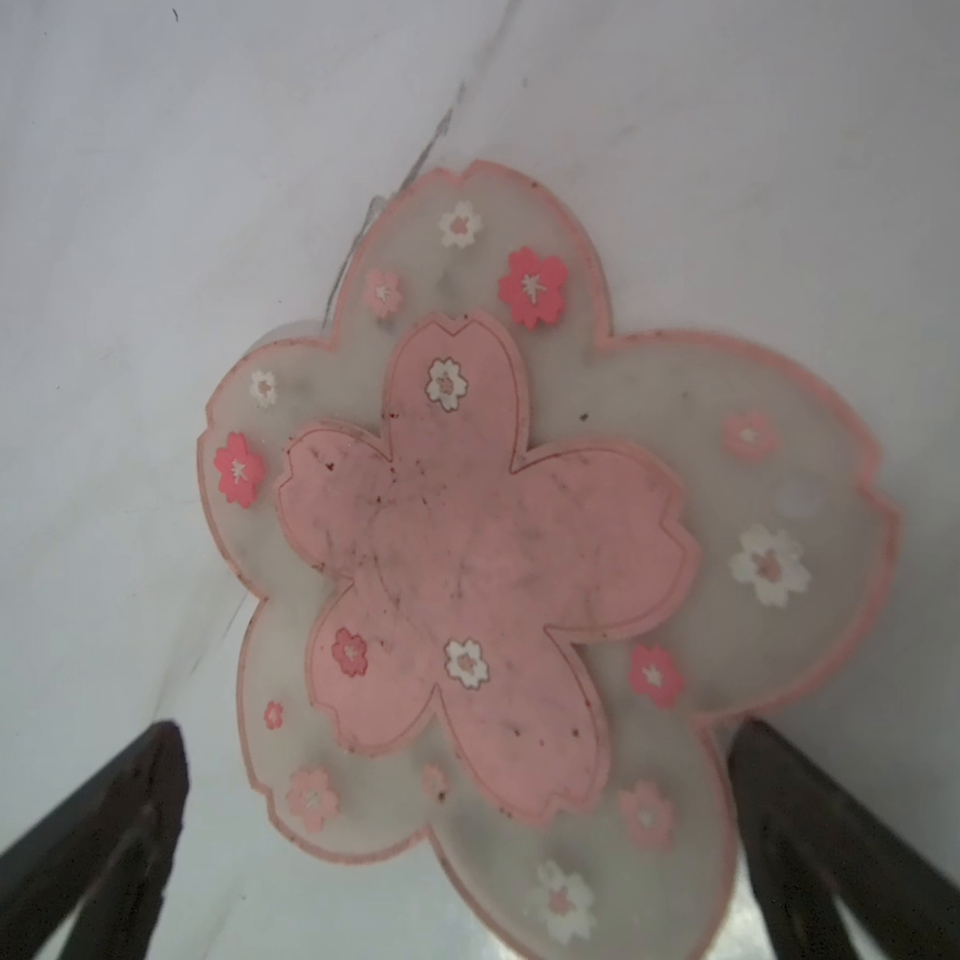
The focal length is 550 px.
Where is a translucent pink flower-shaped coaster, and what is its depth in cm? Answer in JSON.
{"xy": [557, 533], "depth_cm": 11.0}
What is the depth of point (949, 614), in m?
0.083
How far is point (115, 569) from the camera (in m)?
0.183
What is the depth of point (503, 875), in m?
0.118
